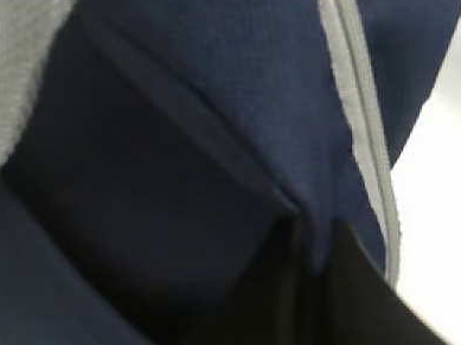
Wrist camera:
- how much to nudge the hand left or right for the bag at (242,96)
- left: 1.3 centimetres
